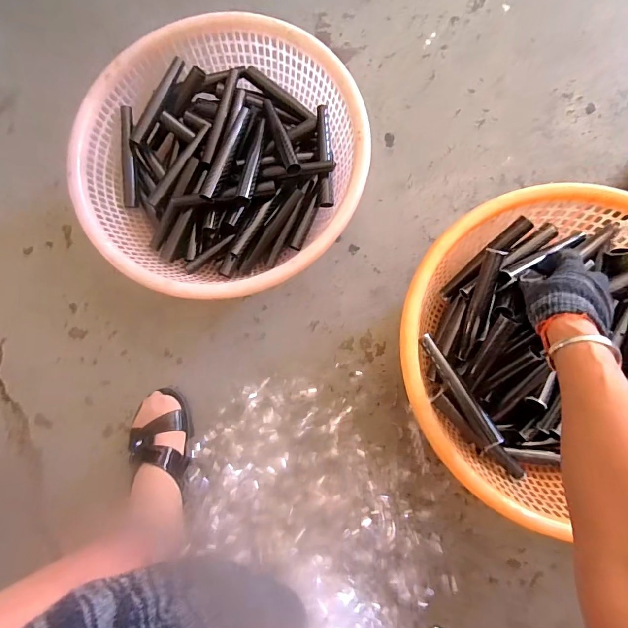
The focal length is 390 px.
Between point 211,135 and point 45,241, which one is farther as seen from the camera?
point 45,241

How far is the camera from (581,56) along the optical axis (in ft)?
2.086

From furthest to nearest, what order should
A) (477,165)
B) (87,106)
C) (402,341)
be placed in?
1. (477,165)
2. (87,106)
3. (402,341)

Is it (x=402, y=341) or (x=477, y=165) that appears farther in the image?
(x=477, y=165)

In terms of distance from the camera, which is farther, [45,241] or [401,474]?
[45,241]

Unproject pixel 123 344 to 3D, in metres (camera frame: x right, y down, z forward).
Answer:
(-0.307, 0.049, 0.618)

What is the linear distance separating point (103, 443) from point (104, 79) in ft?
1.755

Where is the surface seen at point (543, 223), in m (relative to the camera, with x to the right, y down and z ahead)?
(0.308, -0.121, 0.524)

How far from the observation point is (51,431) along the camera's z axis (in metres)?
0.596

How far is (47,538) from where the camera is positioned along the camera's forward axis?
56.9 centimetres

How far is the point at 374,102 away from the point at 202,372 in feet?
1.728

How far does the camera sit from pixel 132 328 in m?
0.621

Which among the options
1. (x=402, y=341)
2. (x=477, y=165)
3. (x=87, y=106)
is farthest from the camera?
(x=477, y=165)

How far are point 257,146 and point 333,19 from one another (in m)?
0.322

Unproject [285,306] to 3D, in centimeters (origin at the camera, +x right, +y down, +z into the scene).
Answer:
(-4.5, -1.3, 60.5)

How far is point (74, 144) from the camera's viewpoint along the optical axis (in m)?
0.520

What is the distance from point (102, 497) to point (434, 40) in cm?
90.7

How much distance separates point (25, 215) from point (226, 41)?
0.437 meters

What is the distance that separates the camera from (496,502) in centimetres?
43.1

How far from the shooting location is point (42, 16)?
0.692m

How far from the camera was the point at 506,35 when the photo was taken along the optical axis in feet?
2.147

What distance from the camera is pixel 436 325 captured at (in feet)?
1.893

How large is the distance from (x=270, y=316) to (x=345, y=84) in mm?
345
